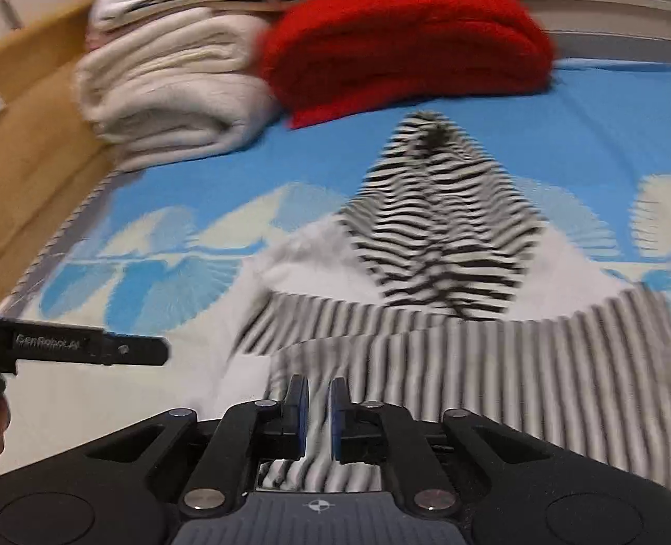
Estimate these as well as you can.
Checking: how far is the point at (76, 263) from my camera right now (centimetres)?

75.6

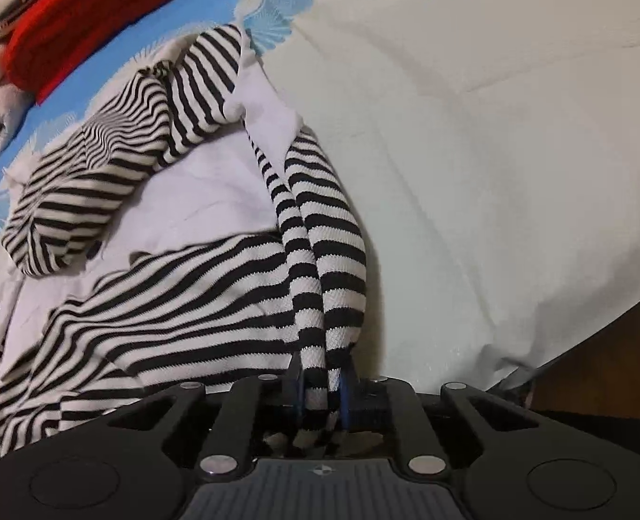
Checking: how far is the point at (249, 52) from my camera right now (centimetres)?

33.8

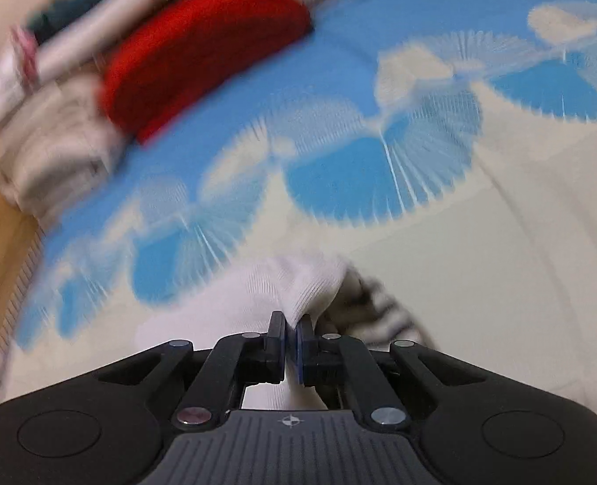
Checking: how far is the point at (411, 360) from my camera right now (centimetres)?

8.1

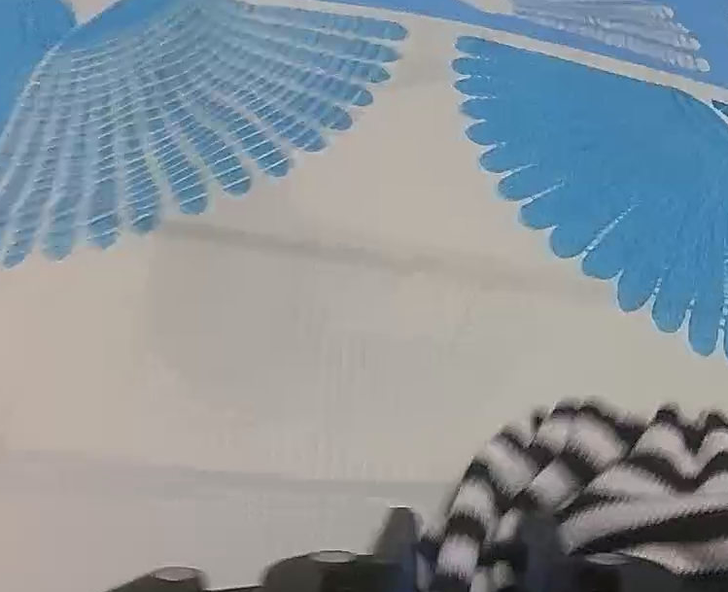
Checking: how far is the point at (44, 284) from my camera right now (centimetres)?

20.2

